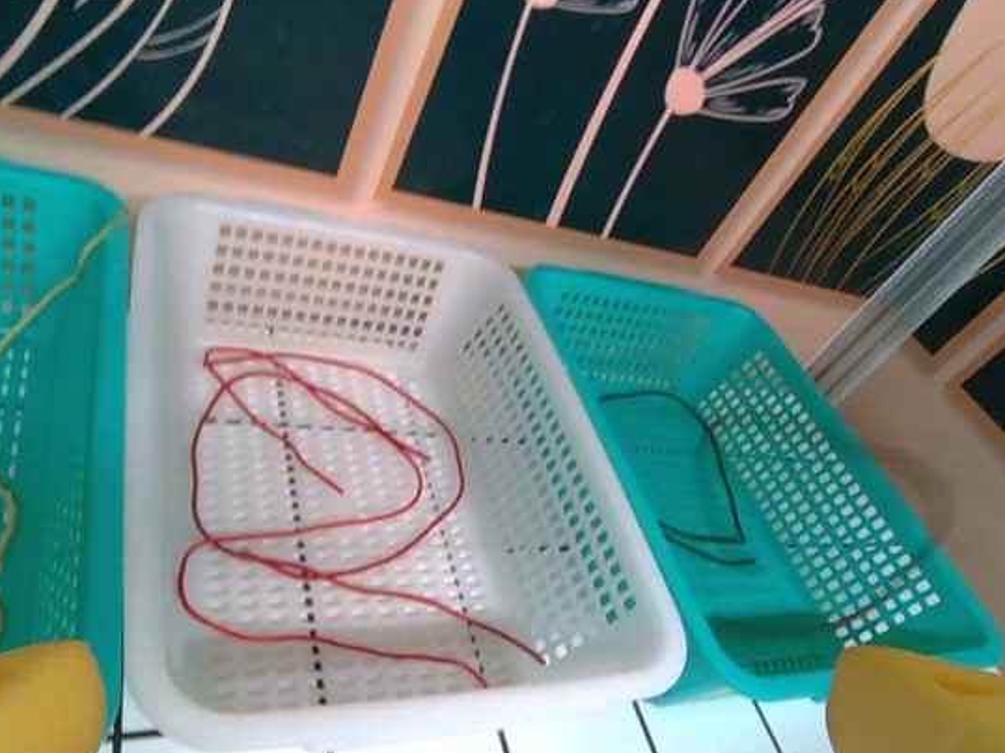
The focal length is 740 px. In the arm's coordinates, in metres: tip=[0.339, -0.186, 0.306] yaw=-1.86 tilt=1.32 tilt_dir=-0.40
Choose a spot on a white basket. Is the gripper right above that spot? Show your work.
White basket: at (606, 578)
Spot straight below the gripper: below the image
Error right in the image ≈ 0.177 m
Error up in the image ≈ 0.197 m
Image right, in the arm's axes = (cos(yaw), sin(yaw)) = (cos(-1.86), sin(-1.86)) = (-0.285, -0.958)
Image up, in the arm's axes = (-sin(yaw), cos(yaw)) = (0.958, -0.285)
Move = error right * image right + error up * image up = 0.177 * (-0.285, -0.958) + 0.197 * (0.958, -0.285) = (0.138, -0.226) m
New position = tip + move = (0.339, -0.186) + (0.138, -0.226) = (0.477, -0.412) m
Length of the move = sqrt(0.138^2 + (-0.226)^2) = 0.265 m
Lined up (within 0.02 m)? 0.265 >= 0.02, so no
